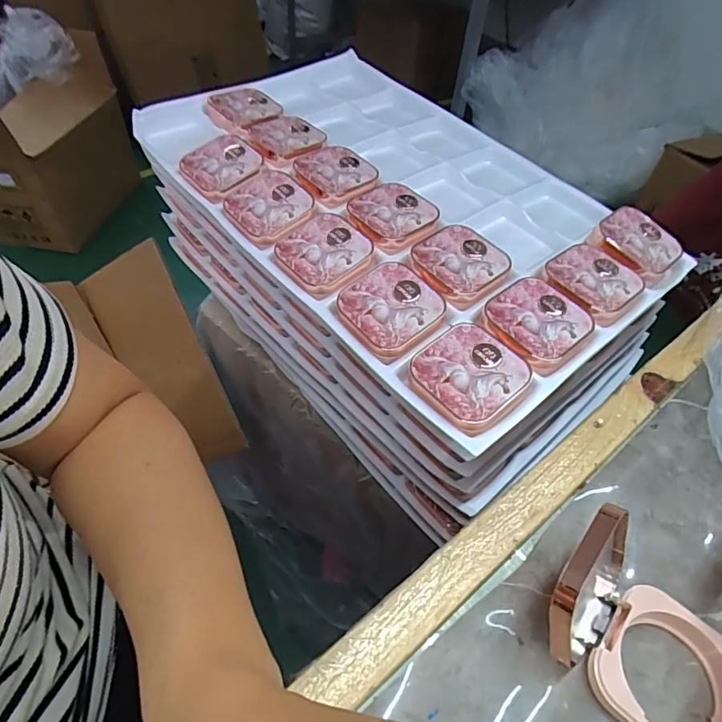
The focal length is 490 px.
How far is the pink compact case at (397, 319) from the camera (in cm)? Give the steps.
Edges: (362, 274), (422, 340)
Actual size ≈ 7.6 cm
Size in pixels = √((422 - 362)² + (340 - 274)²) = 89 px
Distance from the camera = focal length × actual size / size in pixels = 490 × 7.6 / 89 = 41.8 cm
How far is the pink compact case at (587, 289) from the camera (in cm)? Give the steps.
Edges: (560, 252), (629, 308)
Actual size ≈ 8.2 cm
Size in pixels = √((629 - 560)² + (308 - 252)²) = 89 px
Distance from the camera = focal length × actual size / size in pixels = 490 × 8.2 / 89 = 45.1 cm
